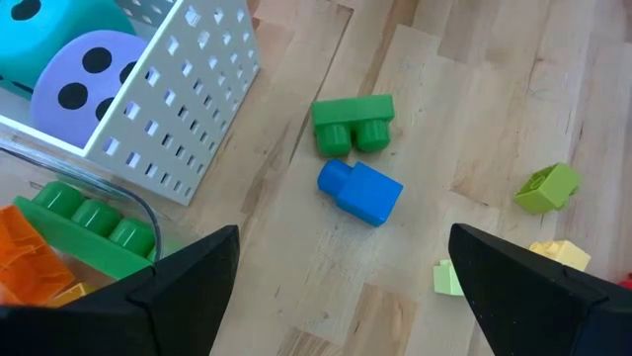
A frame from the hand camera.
Prompt: If a robot asked for the item further right, in the camera's view, chose wrongly, which did it take, the green plastic building brick located at (358, 117) or the yellow brick located at (560, 251)?
Response: The green plastic building brick.

Prompt: If the yellow brick located at (560, 251) slid into the green plastic building brick located at (358, 117), which way would the green plastic building brick located at (358, 117) get knocked from the camera's view, left or right?
Response: Left.

